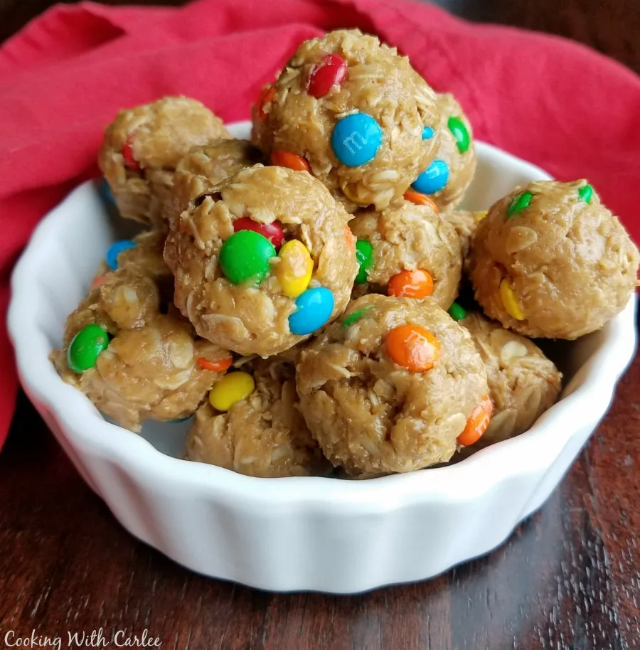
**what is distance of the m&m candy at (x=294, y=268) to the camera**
Approximately 190 mm

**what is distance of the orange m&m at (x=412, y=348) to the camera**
Approximately 193 mm

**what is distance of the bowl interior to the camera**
Approximately 264 mm

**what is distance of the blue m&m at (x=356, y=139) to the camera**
Approximately 201 mm

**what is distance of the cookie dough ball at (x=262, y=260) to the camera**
Approximately 190 mm

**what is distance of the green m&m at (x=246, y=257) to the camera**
Approximately 189 mm

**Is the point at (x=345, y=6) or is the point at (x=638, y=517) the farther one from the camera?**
The point at (x=345, y=6)

